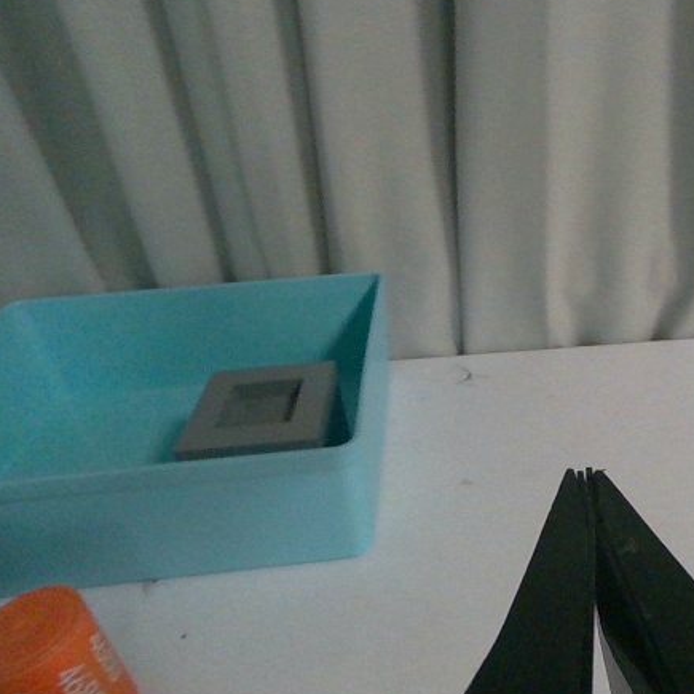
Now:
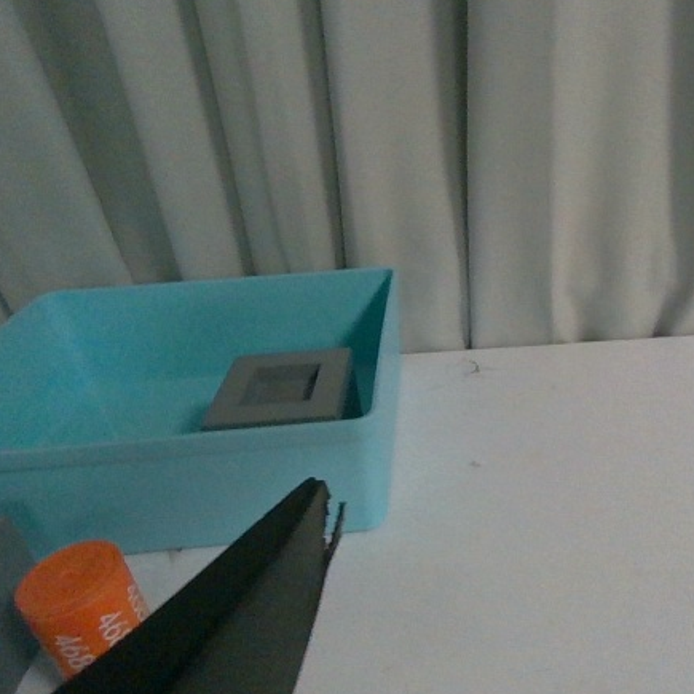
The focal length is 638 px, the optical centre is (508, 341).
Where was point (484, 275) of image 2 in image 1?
[475, 279]
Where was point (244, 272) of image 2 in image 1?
[222, 275]
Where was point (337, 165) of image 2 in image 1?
[319, 165]
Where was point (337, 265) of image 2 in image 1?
[320, 268]
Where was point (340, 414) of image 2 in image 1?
[322, 438]
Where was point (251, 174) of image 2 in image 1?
[227, 175]
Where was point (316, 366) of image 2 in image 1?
[298, 381]
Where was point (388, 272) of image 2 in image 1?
[374, 277]
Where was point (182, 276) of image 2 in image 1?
[157, 280]
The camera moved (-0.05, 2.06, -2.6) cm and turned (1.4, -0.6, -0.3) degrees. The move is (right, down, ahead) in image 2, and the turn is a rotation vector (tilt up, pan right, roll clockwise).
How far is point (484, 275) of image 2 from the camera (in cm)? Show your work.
In image 1: (475, 279)
Lens distortion: small
Corrected for the turn = (475, 279) rotated by (-1.4, 0.6, 0.3) degrees = (482, 295)
Disparity in y = 295 − 275 = 20 px
Pixels from centre = 295 − 341 = -46 px
Depth = (focal length × move down − pixels from centre × move ahead) / disparity = (638 × 2.06 − (-46) × (-2.6)) / 20 = (1314.28 − 119.6) / 20 = 1194.68 / 20 = 59.7 cm
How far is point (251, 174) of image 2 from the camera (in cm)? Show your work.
In image 1: (227, 175)
Lens distortion: small
Corrected for the turn = (227, 175) rotated by (-1.4, 0.6, 0.3) degrees = (237, 191)
Disparity in y = 191 − 174 = 17 px
Pixels from centre = 191 − 341 = -150 px
Depth = (focal length × move down − pixels from centre × move ahead) / disparity = (638 × 2.06 − (-150) × (-2.6)) / 17 = (1314.28 − 390) / 17 = 924.28 / 17 = 54.4 cm
